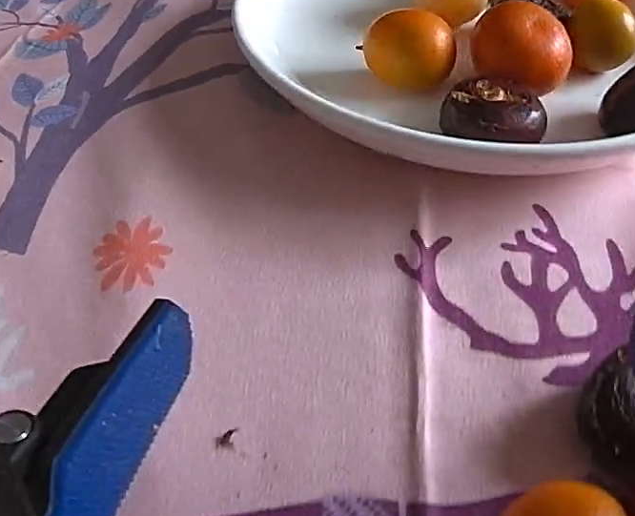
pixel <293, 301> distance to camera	197 mm
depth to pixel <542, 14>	224 mm
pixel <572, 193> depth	218 mm
